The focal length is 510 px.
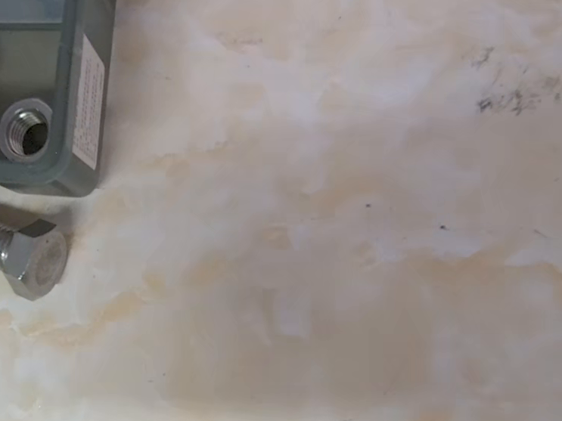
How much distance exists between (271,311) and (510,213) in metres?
0.085

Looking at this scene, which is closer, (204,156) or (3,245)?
(3,245)

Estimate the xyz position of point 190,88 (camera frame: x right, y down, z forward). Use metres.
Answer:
(-0.035, -0.042, 0.196)

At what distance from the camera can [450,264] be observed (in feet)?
0.613

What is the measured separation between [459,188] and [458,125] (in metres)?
0.020

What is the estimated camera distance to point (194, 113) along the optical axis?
0.194m

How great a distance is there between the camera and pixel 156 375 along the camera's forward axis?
17.6 centimetres

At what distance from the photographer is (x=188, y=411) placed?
174mm

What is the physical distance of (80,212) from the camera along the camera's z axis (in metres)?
0.186

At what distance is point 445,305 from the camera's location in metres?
0.184

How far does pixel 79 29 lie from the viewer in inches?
5.87

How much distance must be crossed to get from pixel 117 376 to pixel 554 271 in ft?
0.498

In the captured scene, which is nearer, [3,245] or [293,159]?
[3,245]

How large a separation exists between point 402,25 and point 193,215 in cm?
9.6

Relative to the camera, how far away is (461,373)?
180 mm

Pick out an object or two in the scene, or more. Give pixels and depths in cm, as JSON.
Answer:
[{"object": "beige marbled tabletop", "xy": [485, 243], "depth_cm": 18.8}]

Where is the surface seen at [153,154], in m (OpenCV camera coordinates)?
(-0.049, -0.019, 0.191)
